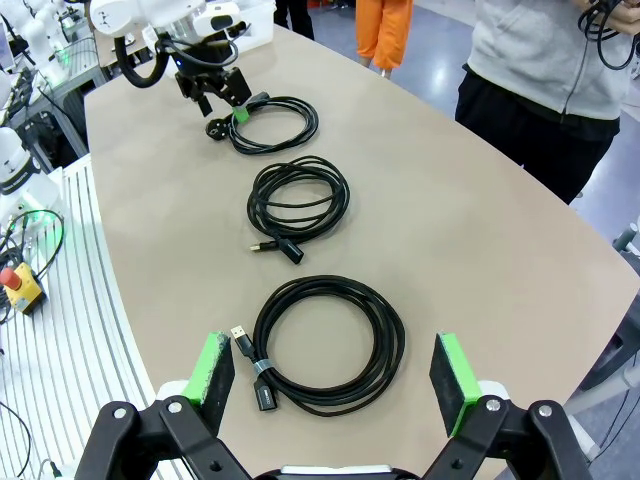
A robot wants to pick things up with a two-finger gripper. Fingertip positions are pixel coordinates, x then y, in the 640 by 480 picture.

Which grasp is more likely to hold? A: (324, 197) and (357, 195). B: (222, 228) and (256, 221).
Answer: A

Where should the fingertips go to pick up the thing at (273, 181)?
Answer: [[241, 218], [275, 211]]

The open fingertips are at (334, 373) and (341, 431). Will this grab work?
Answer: Yes

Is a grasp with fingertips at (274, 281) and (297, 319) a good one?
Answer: Yes

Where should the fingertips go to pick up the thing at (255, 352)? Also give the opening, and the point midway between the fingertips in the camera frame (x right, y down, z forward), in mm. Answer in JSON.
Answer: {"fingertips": [[361, 334], [409, 321]], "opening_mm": 54, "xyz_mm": [68, 85, 378]}

